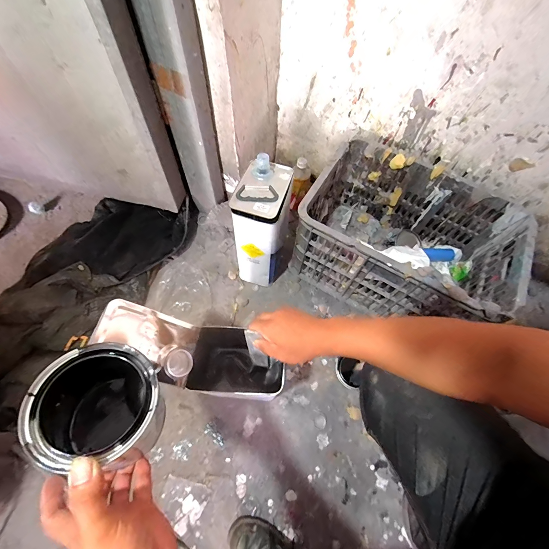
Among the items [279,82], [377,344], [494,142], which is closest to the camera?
[377,344]

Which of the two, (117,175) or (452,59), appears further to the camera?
(117,175)

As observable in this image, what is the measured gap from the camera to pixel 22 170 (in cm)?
87.1

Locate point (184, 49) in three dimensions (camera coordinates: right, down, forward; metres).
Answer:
(-0.168, -0.423, 0.530)

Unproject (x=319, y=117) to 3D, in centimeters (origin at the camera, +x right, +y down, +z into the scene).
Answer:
(13.4, -46.3, 83.2)

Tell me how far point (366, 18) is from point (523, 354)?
69.6cm

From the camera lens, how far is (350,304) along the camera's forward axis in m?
0.808

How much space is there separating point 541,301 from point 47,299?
1.450 meters

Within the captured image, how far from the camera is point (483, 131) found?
0.656 metres

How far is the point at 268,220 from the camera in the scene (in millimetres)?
572

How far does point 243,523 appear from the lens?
1.895ft

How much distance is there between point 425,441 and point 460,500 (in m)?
0.072

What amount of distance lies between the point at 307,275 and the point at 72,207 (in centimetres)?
90.7

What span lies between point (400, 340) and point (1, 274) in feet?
3.912

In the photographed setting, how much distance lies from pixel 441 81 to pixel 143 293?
35.82 inches

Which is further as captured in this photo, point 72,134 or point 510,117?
point 72,134

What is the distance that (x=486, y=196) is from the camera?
698mm

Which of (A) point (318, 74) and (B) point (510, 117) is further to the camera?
(A) point (318, 74)

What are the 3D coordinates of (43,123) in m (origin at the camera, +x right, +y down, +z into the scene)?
(-0.563, -0.368, 0.689)

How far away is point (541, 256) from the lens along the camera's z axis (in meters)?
0.852

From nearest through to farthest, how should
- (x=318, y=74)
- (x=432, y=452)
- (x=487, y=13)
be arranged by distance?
(x=432, y=452) < (x=487, y=13) < (x=318, y=74)

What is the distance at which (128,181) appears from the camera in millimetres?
810

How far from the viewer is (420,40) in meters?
0.574
